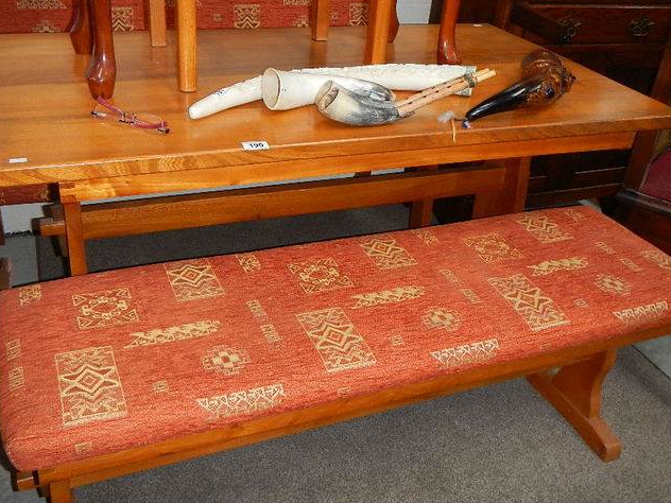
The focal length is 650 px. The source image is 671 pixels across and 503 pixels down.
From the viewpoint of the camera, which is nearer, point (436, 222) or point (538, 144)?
point (538, 144)

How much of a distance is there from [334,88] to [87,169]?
0.44m

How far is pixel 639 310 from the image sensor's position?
49.3 inches

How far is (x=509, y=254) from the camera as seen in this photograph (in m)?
1.36

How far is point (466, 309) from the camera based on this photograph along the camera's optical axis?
119 cm

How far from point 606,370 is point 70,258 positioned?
1.19 m

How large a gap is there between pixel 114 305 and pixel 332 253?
44 cm

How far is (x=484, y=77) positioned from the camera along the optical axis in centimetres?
135

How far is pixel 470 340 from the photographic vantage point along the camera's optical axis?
1.13 metres

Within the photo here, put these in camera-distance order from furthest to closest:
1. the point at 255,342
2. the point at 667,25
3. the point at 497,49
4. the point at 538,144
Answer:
the point at 667,25
the point at 497,49
the point at 538,144
the point at 255,342

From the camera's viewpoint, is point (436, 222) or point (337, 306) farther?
point (436, 222)

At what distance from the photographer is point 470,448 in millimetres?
1546

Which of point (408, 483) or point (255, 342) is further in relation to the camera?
point (408, 483)

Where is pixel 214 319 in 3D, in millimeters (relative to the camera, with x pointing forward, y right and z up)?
(1100, -204, -116)

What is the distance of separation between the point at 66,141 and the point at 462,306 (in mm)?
734

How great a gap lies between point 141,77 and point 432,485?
105cm

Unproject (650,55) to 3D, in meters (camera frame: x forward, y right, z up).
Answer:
(2.18, 1.03, 0.64)

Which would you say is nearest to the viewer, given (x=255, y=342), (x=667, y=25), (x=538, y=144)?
(x=255, y=342)

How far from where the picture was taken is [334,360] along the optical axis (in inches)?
41.2

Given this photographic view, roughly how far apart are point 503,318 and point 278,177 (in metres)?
0.47

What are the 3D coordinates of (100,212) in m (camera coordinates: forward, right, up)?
(1.38, -0.51, 0.08)

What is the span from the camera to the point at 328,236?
7.55 ft

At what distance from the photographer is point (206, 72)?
132 cm
